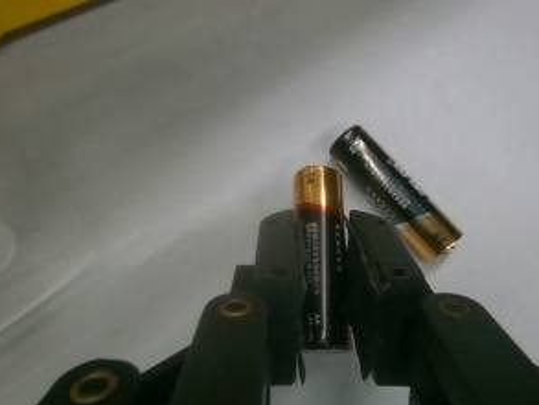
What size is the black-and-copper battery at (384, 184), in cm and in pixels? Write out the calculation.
Actual size ≈ 5.0 cm
Edges: (339, 136), (446, 250)
Apparent size = √((446 - 339)² + (250 - 136)²) = 156 px
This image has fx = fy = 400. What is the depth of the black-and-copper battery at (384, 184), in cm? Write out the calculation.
Distance = focal length · actual size / apparent size = 400 · 5.0 / 156 = 12.8 cm
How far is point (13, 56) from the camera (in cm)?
13.4
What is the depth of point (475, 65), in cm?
17.2
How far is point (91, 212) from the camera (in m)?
0.12
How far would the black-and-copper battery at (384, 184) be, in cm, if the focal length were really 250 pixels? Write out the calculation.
Distance = focal length · actual size / apparent size = 250 · 5.0 / 156 = 8.0 cm
